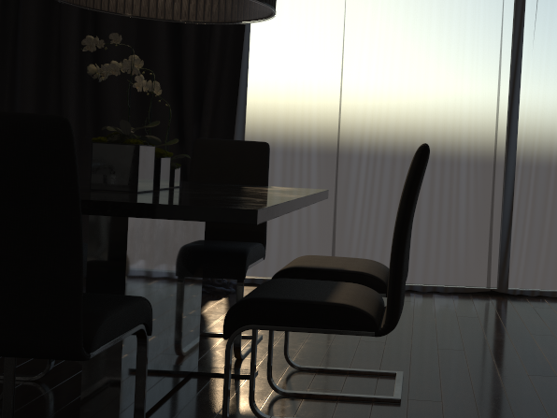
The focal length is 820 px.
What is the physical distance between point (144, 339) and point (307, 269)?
2.67ft

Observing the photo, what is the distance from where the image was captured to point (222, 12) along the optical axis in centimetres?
312

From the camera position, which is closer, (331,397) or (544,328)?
(331,397)

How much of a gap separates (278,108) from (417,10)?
1.17 m

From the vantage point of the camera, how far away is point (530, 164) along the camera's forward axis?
555cm

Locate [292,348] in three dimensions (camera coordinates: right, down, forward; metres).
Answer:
(0.07, 0.65, 3.94)

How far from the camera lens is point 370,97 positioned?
18.4 ft

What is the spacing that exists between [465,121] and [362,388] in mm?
2813

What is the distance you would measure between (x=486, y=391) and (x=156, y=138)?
1634 mm

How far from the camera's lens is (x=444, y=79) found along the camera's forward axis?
18.4 ft

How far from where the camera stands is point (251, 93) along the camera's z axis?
5.69 m

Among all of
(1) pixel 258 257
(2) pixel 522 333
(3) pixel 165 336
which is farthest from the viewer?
(2) pixel 522 333

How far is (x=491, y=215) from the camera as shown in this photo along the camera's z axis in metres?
5.60

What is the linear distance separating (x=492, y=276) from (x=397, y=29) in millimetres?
1845

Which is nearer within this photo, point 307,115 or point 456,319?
point 456,319

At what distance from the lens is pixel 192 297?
11.0 ft

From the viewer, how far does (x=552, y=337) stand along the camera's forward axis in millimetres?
4313

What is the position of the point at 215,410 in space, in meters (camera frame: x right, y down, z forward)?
(-0.21, 0.70, 2.98)

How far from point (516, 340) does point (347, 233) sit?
5.75 ft

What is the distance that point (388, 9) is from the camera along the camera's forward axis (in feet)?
18.3

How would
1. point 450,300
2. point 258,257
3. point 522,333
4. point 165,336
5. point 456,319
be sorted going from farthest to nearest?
point 450,300 > point 456,319 > point 522,333 > point 258,257 > point 165,336

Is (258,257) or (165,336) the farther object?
(258,257)

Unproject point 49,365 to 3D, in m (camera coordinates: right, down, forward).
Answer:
(-0.84, 0.58, 3.30)
